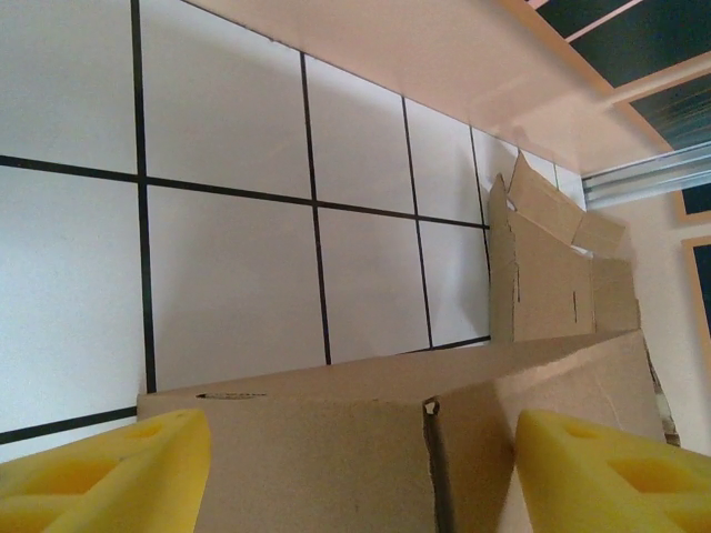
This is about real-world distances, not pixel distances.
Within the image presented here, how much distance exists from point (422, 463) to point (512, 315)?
0.36 meters

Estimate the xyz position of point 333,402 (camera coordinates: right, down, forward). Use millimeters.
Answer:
(-4, 29, 94)

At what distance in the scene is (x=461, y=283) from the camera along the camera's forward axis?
366 mm

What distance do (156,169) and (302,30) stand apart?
12.4cm

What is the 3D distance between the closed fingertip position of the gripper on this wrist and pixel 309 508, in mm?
23

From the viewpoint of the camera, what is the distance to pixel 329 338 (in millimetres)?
260

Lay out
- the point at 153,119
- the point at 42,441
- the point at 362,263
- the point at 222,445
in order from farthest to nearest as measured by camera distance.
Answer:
the point at 362,263 > the point at 153,119 > the point at 42,441 > the point at 222,445

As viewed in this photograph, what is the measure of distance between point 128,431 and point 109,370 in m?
0.12

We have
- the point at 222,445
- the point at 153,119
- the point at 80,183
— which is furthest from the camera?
the point at 153,119

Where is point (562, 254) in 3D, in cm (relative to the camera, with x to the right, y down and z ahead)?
(25.2, -1.7, 52.6)

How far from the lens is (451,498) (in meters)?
0.08

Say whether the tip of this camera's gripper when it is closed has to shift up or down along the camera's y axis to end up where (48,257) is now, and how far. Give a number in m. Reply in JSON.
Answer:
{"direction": "up", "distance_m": 0.039}

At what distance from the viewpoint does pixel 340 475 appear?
92 millimetres

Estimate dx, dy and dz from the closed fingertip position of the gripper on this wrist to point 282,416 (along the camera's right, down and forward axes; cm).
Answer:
(-1.9, 0.2, 1.3)

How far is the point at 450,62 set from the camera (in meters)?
0.30

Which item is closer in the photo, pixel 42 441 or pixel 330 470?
pixel 330 470

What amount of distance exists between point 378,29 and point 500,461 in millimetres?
251

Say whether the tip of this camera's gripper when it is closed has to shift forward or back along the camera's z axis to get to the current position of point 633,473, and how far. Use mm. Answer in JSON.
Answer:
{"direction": "back", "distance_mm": 23}

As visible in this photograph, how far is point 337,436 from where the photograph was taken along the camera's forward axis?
0.305 ft

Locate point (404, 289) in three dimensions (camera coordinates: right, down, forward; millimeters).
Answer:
(37, 14, 314)

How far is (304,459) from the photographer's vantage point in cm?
9.9

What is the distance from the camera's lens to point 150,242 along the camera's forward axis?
0.20 m

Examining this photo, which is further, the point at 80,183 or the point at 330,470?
the point at 80,183

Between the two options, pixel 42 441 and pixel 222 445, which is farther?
pixel 42 441

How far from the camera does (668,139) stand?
0.51 m

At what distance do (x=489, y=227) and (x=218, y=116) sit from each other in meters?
0.27

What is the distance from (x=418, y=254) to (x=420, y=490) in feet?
0.86
